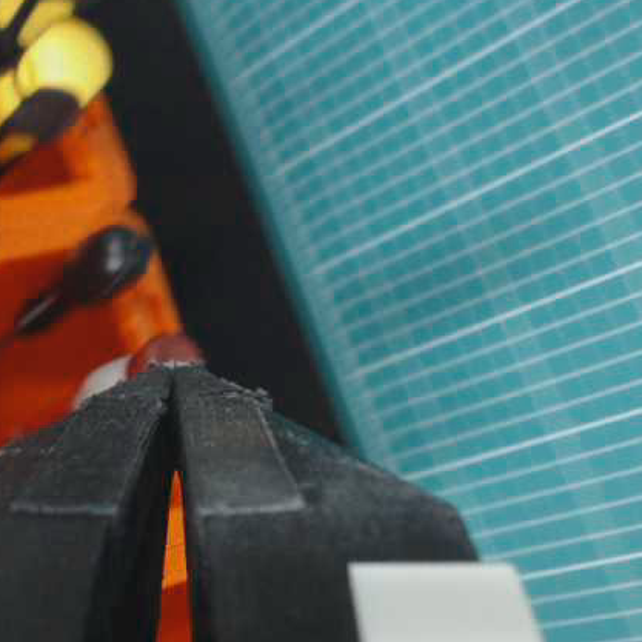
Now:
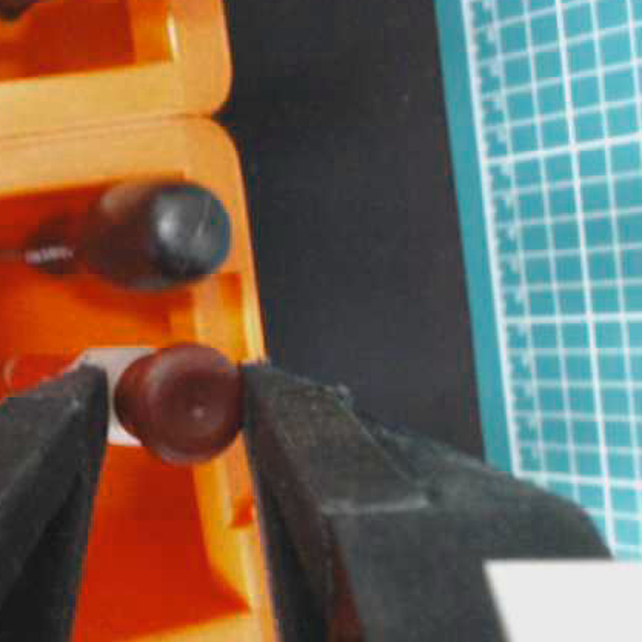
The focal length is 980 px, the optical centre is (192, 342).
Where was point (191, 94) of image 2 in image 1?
[111, 196]
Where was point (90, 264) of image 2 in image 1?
[69, 298]
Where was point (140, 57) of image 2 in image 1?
[76, 182]
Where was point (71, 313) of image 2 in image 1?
[40, 396]
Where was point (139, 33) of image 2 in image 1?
[72, 169]
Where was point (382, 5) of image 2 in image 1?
[221, 184]
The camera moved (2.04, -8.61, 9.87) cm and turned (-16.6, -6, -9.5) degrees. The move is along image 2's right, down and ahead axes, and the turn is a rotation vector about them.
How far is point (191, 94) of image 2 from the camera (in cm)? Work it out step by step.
In image 1: (111, 196)
Lens distortion: small
Corrected for the turn = (111, 196) rotated by (16.6, 6, 9.5) degrees = (264, -119)
Parallax in y = -119 - 94 = -213 px
Pixels from centre = -119 - 342 = -461 px
Depth = (focal length * move down - pixels from centre * move ahead) / parallax = (980 * (-8.61) - (-461) * 9.87) / (-213) = (-8437.8 - (-4550.07)) / (-213) = -3887.73 / (-213) = 18.3 cm
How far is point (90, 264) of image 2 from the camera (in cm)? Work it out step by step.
In image 1: (69, 298)
Lens distortion: small
Corrected for the turn = (69, 298) rotated by (16.6, 6, 9.5) degrees = (202, -9)
Parallax in y = -9 - 264 = -273 px
Pixels from centre = -9 - 342 = -351 px
Depth = (focal length * move down - pixels from centre * move ahead) / parallax = (980 * (-8.61) - (-351) * 9.87) / (-273) = (-8437.8 - (-3464.37)) / (-273) = -4973.43 / (-273) = 18.2 cm
